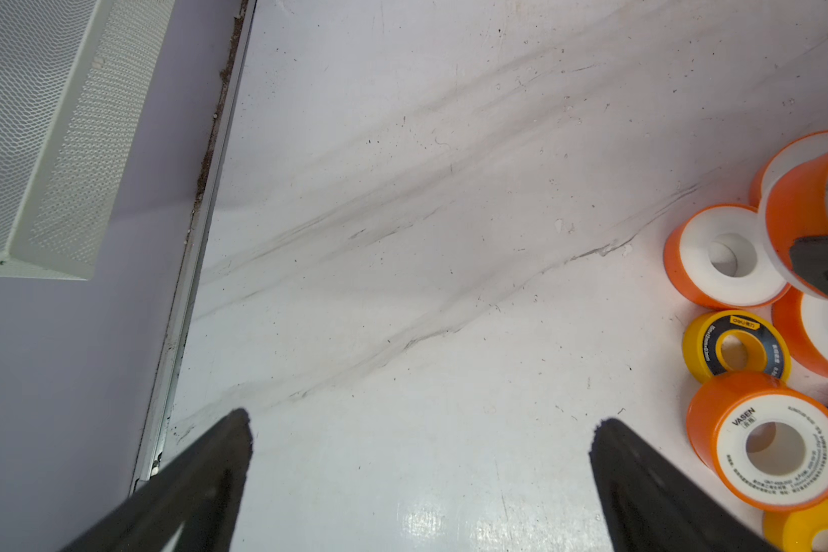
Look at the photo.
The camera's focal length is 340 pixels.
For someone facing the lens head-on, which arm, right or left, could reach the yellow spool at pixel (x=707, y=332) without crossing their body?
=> Left.
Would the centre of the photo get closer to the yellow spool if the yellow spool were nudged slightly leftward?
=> Yes.
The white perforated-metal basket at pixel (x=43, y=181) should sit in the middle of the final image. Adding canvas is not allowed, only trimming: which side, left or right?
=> Right.
